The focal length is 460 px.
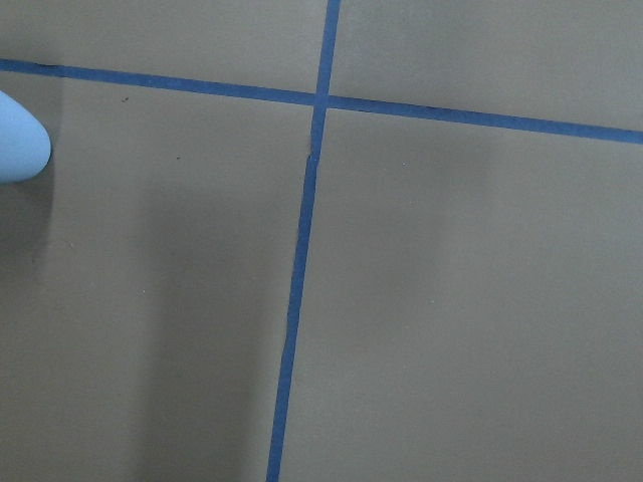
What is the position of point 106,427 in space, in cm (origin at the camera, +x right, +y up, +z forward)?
(-17.7, -15.4, 38.1)

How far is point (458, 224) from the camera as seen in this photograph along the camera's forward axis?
1.230 ft

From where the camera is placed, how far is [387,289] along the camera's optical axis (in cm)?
37.6

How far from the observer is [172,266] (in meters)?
0.38

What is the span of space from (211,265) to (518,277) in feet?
0.82

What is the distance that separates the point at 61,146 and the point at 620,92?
45.7 cm

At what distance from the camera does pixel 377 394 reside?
37.5cm

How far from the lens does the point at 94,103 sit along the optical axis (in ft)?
1.25

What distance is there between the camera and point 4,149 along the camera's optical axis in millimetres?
315

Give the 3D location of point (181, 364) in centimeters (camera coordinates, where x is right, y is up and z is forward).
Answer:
(-11.6, -10.2, 38.0)

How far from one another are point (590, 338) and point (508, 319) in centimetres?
6.7

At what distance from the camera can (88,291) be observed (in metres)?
0.38

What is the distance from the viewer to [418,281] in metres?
0.38

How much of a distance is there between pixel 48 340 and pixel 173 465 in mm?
145

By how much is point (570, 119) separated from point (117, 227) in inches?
14.88

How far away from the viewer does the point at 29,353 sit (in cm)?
38.3

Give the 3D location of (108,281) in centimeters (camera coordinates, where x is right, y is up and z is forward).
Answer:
(-17.6, -3.5, 38.1)

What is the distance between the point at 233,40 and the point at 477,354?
0.32 metres
